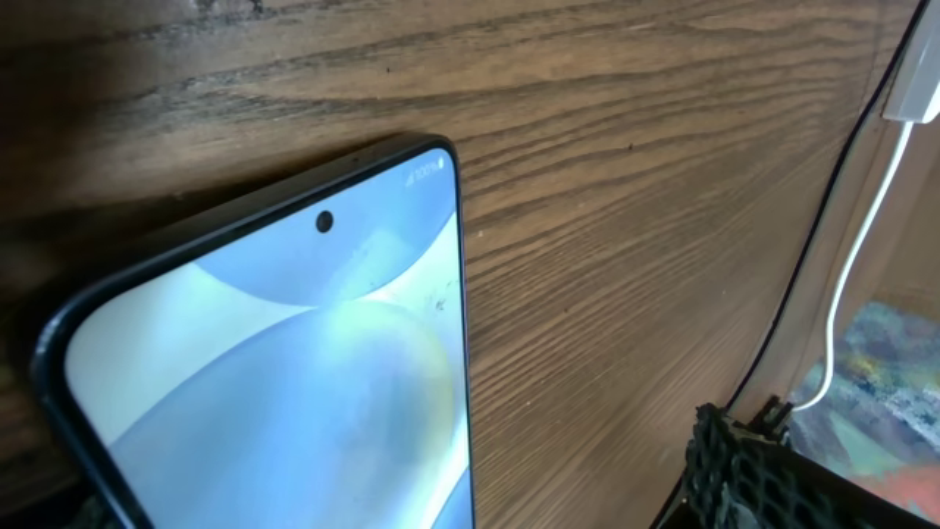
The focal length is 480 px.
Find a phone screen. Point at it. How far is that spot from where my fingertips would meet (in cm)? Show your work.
Where the fingertips would meet: pixel (466, 434), depth ≈ 9.5 cm
Phone screen: pixel (279, 384), depth ≈ 8.5 cm
Forward = object depth − fingertip depth = 8.5 − 9.5 = -1.0 cm
Right of the fingertips ≈ -3.3 cm
Down from the fingertips ≈ -1.3 cm
Distance = √(forward² + right² + down²) = √((-1.0)² + (-3.3)² + (-1.3)²) = 3.7 cm
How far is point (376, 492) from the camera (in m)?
0.116
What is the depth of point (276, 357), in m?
0.083
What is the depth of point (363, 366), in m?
0.099
